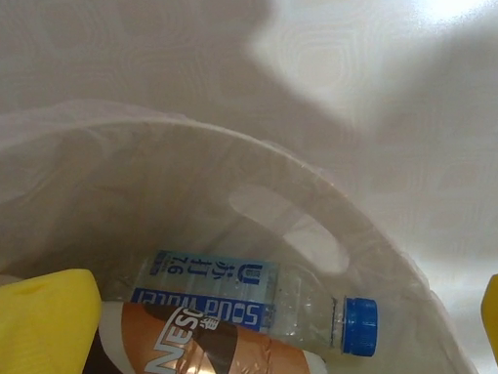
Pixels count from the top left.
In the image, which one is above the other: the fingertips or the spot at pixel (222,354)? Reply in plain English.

In the image, the fingertips are above the spot at pixel (222,354).

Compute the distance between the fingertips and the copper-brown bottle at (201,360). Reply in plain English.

About 8.7 cm straight-line.

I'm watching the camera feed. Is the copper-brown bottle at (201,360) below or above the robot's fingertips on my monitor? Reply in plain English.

The copper-brown bottle at (201,360) appears below the robot's fingertips in the camera image.

